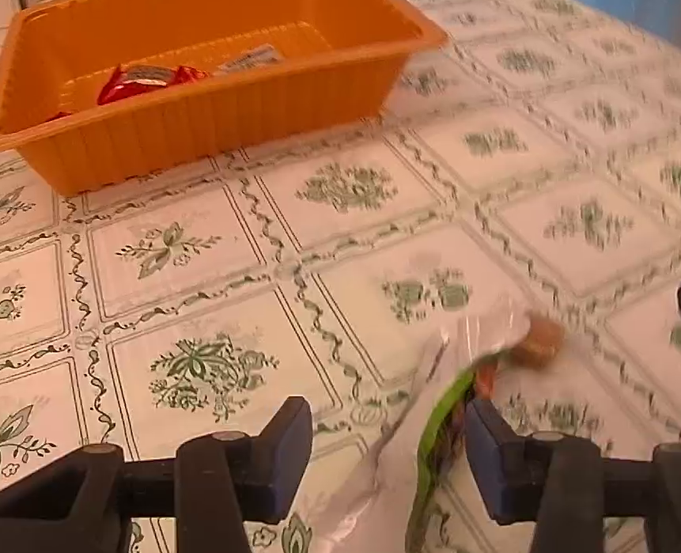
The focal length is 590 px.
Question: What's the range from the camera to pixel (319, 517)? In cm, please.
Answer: Roughly 19.7 centimetres.

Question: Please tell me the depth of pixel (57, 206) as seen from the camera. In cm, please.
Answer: The depth is 33.0 centimetres.

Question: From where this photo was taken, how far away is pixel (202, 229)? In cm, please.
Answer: Somewhere near 30.8 centimetres.

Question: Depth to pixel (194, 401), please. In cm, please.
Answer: I'd say 23.3 centimetres.

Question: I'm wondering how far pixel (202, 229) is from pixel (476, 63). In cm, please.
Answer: ~26.0 centimetres

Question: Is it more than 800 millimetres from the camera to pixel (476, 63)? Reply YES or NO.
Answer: NO

